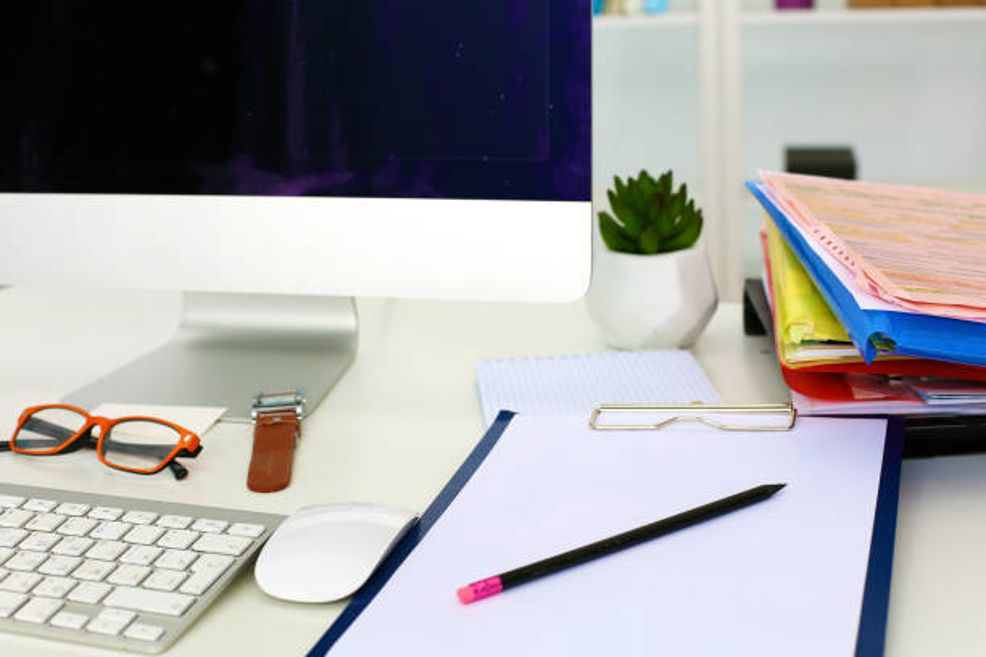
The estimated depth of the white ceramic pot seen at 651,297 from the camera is 91 centimeters.
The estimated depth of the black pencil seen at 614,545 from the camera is 63 centimeters.
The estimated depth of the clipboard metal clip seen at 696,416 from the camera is 76 centimeters.
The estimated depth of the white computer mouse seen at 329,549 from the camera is 63 centimeters.
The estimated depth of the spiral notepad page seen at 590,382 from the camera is 85 centimeters.
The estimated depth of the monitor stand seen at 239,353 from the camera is 93 centimeters.
